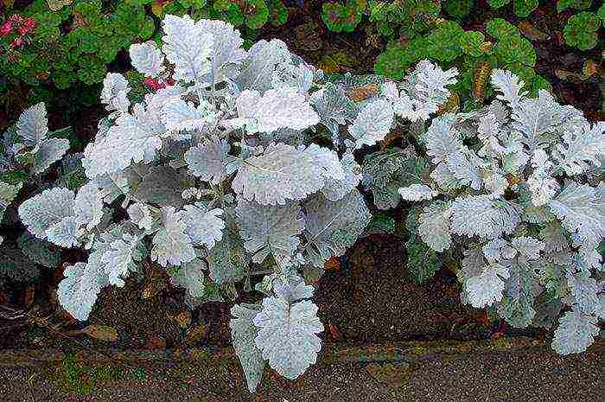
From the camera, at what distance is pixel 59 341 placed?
2.44 metres

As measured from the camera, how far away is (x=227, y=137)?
201 centimetres

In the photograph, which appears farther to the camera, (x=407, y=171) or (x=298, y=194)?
(x=407, y=171)

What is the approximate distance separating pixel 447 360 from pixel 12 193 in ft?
5.09

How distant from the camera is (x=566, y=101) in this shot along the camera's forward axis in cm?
276

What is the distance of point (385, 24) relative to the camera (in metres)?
2.57

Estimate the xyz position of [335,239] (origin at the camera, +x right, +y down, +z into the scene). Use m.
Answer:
(0.10, 0.11, 2.07)

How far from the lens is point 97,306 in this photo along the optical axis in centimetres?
250

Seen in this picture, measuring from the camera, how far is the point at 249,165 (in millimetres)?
1857

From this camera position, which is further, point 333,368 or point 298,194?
point 333,368

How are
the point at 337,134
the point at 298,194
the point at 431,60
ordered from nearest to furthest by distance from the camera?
the point at 298,194 → the point at 337,134 → the point at 431,60

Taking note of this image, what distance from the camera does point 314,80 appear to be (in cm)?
230

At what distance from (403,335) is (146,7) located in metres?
1.58

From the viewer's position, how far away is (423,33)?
2547 mm

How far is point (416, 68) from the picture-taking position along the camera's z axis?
2381mm

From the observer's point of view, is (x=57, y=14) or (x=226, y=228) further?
(x=57, y=14)

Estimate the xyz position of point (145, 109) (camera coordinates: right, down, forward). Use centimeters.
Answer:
(-47, -27, 204)

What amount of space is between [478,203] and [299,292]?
1.88 feet

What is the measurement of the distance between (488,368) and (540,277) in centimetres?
46

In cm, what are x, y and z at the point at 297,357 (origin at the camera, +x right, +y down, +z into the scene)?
(-1, 42, 183)

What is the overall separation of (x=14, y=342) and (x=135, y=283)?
47 cm

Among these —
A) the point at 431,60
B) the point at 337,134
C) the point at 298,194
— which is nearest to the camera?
the point at 298,194

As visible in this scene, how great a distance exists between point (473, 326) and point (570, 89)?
1079 mm
